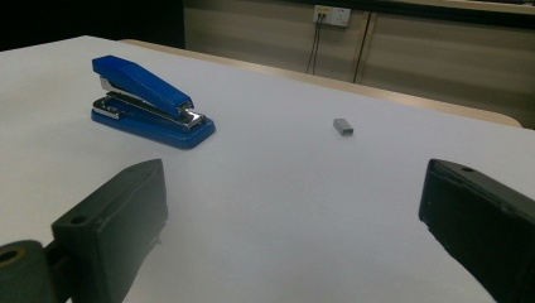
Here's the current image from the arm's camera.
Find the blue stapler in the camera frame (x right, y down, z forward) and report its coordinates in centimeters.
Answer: (-12.1, -4.3, 27.0)
